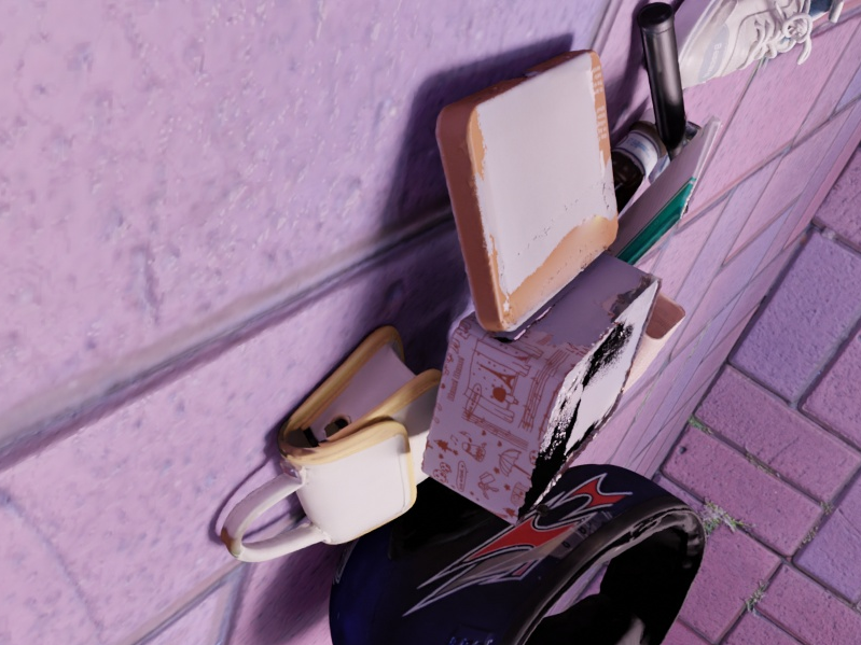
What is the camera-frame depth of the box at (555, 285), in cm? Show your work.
Edge pixels: (552, 59), (531, 507)
Real size across the line of sight ≈ 28.8 cm
Size in pixels = √((552 − 531)² + (507 − 59)²) = 448 px
Focal length ≈ 990 px
Depth = focal length × real size ÷ size in pixels = 990 × 28.8 ÷ 448 = 63.6 cm
